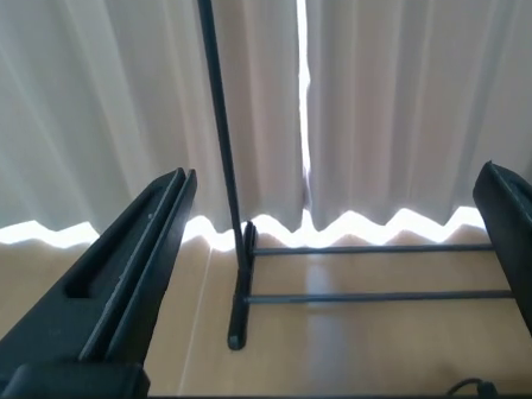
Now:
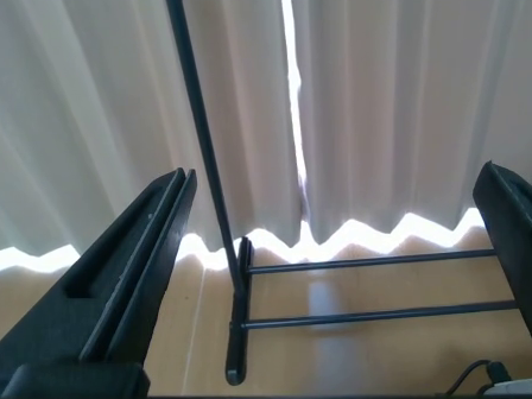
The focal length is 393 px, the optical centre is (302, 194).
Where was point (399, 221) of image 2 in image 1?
[394, 215]
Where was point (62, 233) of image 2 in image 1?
[80, 210]
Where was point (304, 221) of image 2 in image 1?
[306, 209]
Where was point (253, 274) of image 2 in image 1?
[256, 256]
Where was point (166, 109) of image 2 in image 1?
[186, 98]
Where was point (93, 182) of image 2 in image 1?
[113, 162]
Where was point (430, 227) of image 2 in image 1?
[423, 222]
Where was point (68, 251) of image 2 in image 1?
[85, 228]
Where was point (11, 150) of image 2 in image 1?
[42, 127]
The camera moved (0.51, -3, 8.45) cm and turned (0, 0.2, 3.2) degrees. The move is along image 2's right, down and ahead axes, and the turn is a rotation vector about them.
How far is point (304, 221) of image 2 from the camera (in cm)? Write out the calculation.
Same point in image 1: (306, 209)
Lens distortion: small
Corrected for the turn = (306, 209) rotated by (0, -0.2, -3.2) degrees = (305, 209)
Parallax in y = 209 - 221 = -12 px
Pixels from centre = 209 - 194 = 15 px
Depth = (focal length * move down - pixels from centre * move ahead) / parallax = (393 * (-3) - 15 * 8.45) / (-12) = (-1179 - 126.75) / (-12) = -1305.75 / (-12) = 108.8 cm
